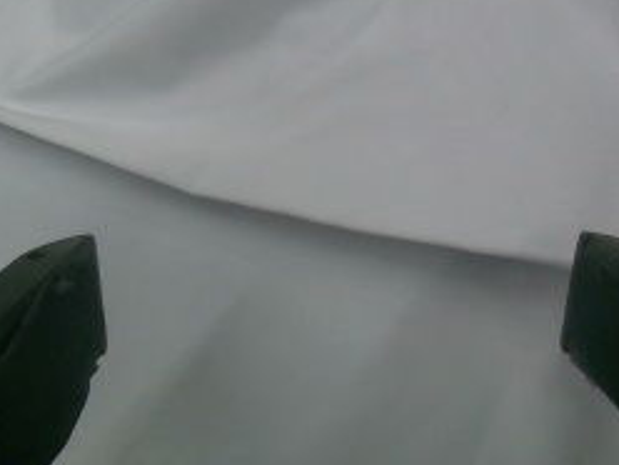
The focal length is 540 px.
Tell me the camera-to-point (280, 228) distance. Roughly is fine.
136 millimetres
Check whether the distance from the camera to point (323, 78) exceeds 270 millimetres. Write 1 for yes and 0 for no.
0
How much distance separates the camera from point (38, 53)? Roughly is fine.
174 millimetres
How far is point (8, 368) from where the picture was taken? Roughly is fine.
65 millimetres
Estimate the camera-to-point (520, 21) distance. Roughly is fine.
135 millimetres
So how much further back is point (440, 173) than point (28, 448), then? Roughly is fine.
63 millimetres
